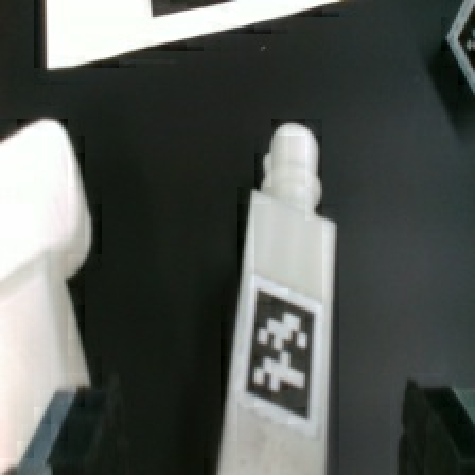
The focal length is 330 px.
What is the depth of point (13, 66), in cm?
16.4
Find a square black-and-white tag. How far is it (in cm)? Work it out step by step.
Position in the image: (280, 367)
Endpoints: (245, 353), (319, 357)
Span in pixels = √((319 − 245)² + (357 − 353)²) = 74 px
Physical span ≈ 2.4 cm
Depth = focal length × physical span / span in pixels = 330 × 2.4 / 74 = 10.7 cm
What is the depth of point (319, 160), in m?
0.16
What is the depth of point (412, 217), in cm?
15.9
